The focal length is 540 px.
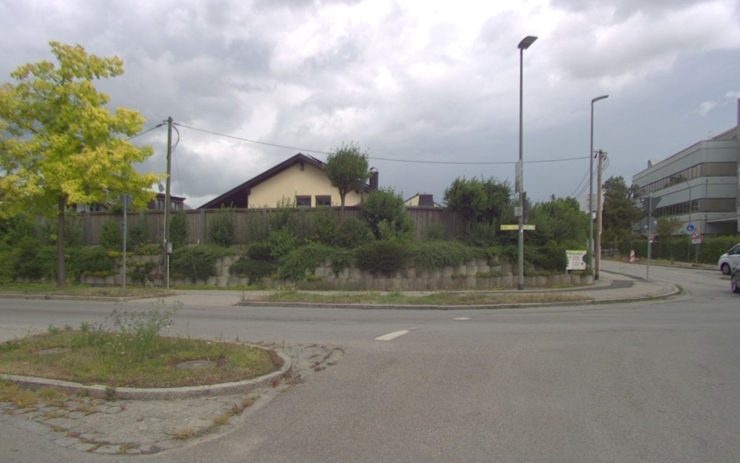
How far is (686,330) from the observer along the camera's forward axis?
917cm

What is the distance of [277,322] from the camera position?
10005 millimetres

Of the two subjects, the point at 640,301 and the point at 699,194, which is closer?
the point at 640,301

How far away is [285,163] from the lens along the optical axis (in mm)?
39366

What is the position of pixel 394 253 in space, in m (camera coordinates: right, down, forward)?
(0.86, 0.75, 19.00)

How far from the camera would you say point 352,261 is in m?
19.5

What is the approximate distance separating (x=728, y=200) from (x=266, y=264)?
68510 mm

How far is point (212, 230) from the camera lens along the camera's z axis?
74.3ft

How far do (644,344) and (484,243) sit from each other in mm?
12528

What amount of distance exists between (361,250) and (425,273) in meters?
2.39

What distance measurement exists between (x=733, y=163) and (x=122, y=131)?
74.2 m

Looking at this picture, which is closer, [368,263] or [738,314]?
[738,314]

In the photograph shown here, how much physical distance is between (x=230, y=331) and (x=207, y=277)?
12.6 metres

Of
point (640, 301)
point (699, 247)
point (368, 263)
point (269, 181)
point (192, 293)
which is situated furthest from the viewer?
point (699, 247)

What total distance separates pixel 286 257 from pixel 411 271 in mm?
4723

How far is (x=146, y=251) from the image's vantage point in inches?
870

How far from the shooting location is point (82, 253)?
2283 centimetres

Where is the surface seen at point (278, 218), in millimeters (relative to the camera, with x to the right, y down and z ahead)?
(-3748, -493, 21912)

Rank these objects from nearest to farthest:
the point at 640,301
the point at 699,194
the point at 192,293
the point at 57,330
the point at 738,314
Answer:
1. the point at 57,330
2. the point at 738,314
3. the point at 640,301
4. the point at 192,293
5. the point at 699,194

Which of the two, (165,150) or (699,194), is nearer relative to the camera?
(165,150)

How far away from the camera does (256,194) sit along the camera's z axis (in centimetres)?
4059

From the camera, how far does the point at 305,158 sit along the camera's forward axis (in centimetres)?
3918

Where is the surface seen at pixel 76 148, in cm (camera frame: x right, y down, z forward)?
(-883, -242, 1605)
